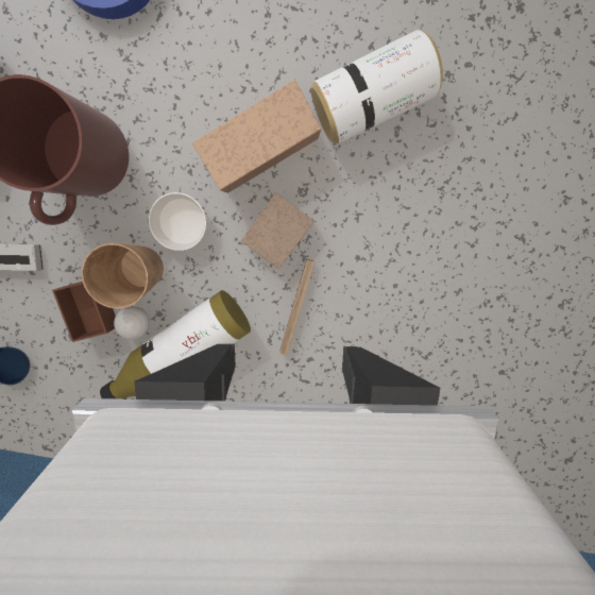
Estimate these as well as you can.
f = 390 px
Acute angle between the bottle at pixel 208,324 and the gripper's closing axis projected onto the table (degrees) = 36 degrees
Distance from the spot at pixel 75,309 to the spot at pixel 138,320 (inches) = 3.6 inches
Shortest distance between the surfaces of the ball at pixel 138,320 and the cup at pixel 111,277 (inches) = 0.7 inches
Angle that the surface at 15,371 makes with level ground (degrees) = 0 degrees
